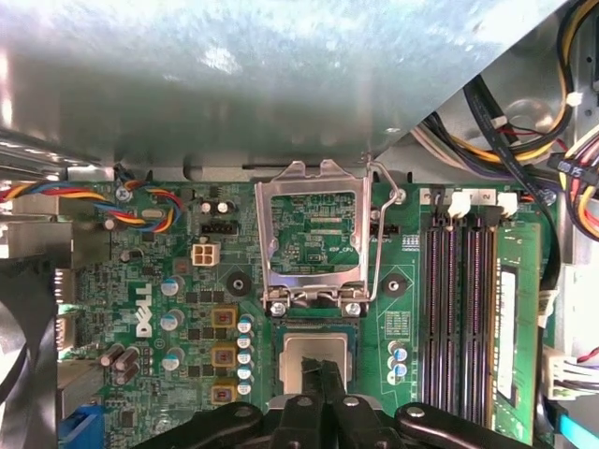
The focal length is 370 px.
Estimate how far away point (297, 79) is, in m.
0.071
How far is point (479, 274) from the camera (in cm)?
17.2
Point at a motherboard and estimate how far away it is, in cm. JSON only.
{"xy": [182, 326], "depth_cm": 18.0}
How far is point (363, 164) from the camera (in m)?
0.180
